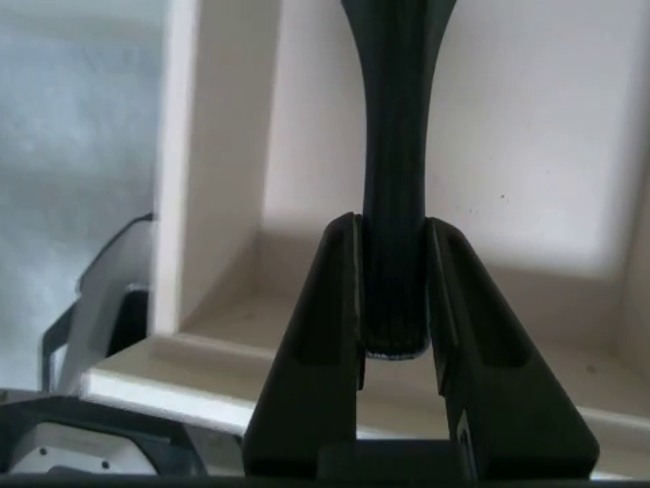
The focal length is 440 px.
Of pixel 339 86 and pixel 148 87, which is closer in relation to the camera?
pixel 339 86

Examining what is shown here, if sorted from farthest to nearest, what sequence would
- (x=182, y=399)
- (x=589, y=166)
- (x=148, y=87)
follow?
(x=148, y=87)
(x=589, y=166)
(x=182, y=399)

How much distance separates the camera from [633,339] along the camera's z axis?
32.3 centimetres

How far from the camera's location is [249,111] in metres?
0.373

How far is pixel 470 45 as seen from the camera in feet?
1.241

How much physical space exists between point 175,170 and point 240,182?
0.272 feet

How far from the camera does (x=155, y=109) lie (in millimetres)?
900

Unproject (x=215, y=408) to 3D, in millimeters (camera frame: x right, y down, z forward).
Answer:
(-61, 93, 254)

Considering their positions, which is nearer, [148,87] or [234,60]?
[234,60]

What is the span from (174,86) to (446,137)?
229 mm

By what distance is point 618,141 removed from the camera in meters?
0.354

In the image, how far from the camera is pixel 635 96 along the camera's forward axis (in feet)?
1.140

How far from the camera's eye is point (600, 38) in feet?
1.142

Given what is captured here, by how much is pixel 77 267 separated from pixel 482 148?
917 millimetres

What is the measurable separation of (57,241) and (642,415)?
1074mm

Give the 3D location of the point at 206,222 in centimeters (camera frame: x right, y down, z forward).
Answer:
(-8.6, -1.5, 33.1)

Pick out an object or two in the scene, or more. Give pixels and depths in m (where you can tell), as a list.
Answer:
- pale drawer floor [551,136]: 0.371 m
- black handle [389,110]

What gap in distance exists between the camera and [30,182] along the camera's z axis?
99.2cm
